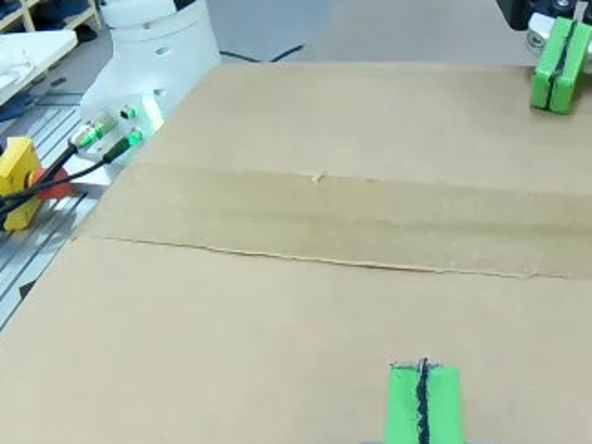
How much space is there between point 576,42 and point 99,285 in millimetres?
218

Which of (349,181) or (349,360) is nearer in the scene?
(349,360)

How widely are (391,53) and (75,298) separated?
42.0cm

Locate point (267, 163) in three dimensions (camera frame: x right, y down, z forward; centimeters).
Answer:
(-1.2, -2.4, 26.9)

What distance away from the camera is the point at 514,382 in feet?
0.522

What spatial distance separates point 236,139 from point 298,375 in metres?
0.140

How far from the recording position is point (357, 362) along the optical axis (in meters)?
0.178

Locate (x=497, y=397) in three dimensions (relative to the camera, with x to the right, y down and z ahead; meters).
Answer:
(0.050, 0.044, 0.157)

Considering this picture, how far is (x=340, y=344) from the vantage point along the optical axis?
0.184m

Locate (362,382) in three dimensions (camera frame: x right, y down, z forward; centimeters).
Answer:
(1.7, 4.2, 17.1)

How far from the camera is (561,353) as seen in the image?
0.162 metres

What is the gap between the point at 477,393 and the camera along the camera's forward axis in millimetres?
160

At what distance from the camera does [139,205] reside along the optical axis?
26.1cm

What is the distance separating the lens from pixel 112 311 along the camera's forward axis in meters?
0.216

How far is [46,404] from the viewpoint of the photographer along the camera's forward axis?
0.190m

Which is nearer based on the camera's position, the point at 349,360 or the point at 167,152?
the point at 349,360

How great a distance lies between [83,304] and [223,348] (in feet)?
0.198

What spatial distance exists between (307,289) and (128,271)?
68 mm

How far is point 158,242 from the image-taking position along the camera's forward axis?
0.788 ft

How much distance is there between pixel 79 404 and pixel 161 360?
0.093 ft
